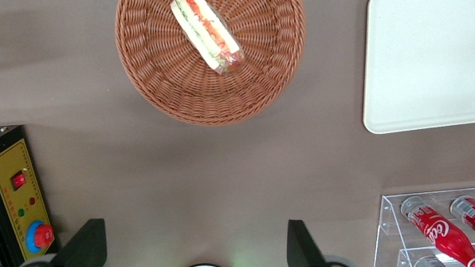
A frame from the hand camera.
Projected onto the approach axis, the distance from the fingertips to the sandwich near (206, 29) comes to 29.7 cm.
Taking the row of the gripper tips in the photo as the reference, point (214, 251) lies below it.
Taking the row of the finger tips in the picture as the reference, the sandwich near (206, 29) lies above it.
